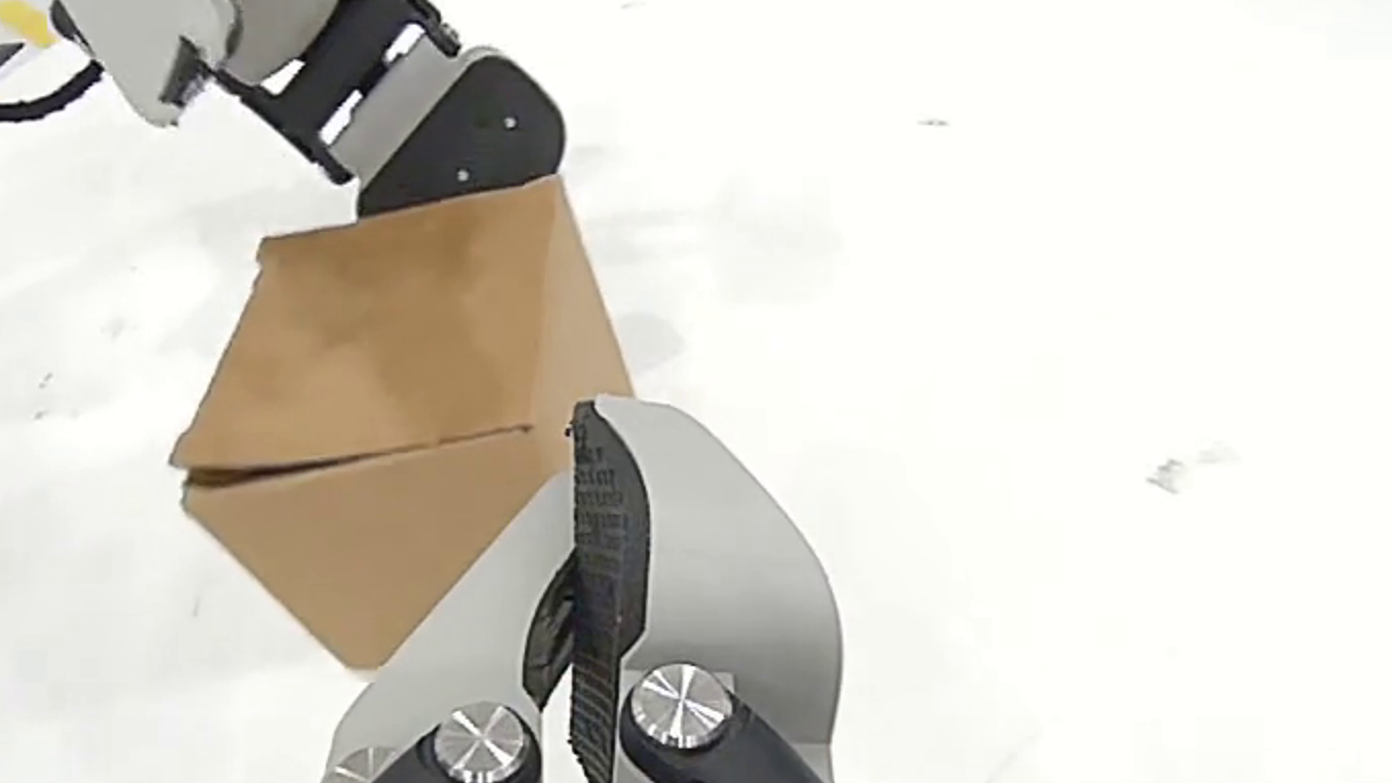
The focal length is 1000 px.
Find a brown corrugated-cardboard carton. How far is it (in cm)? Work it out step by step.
Position in the image: (400, 376)
Edge pixels: (232, 552), (561, 192)
Apparent span = √((561 - 232)² + (552 - 192)²) = 488 px
Physical span ≈ 10.8 cm
Depth = focal length · physical span / apparent span = 1000 · 10.8 / 488 = 22.1 cm
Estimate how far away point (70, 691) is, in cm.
28.7
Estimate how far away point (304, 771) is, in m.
0.25
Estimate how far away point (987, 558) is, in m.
0.23
